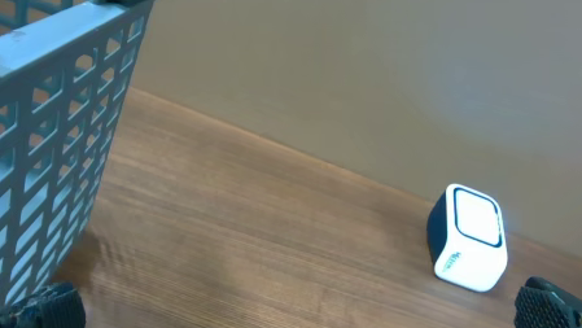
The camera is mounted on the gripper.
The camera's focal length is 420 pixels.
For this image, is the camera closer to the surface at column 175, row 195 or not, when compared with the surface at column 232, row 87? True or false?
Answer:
true
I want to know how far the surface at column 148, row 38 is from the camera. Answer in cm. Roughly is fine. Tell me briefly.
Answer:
Around 65 cm.
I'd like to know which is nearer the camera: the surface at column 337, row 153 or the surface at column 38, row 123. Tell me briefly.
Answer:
The surface at column 38, row 123 sits closer.
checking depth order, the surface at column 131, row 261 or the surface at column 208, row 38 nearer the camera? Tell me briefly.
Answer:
The closer one is the surface at column 131, row 261.
